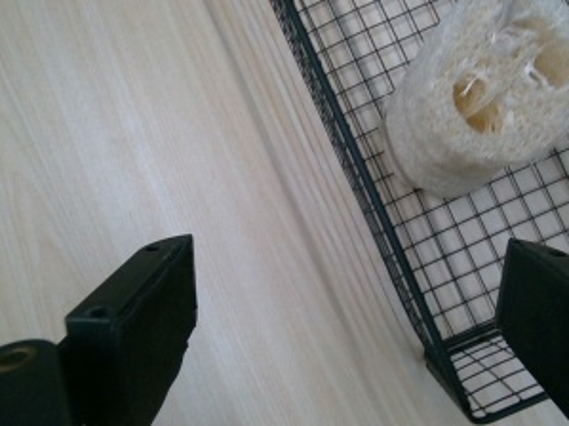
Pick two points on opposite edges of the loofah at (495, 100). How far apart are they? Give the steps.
Actual span: about 5.7 cm
Edges: (424, 47), (552, 143)
Apparent span = sqrt((552 - 424)^2 + (143 - 47)^2) = 160 px
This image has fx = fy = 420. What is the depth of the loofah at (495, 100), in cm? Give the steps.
Distance from the camera = focal length * actual span / apparent span = 420 * 5.7 / 160 = 15.0 cm
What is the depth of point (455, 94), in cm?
14.9
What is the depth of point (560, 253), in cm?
8.7
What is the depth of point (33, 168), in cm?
23.8
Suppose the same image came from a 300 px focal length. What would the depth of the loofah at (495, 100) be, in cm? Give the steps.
Distance from the camera = focal length * actual span / apparent span = 300 * 5.7 / 160 = 10.7 cm
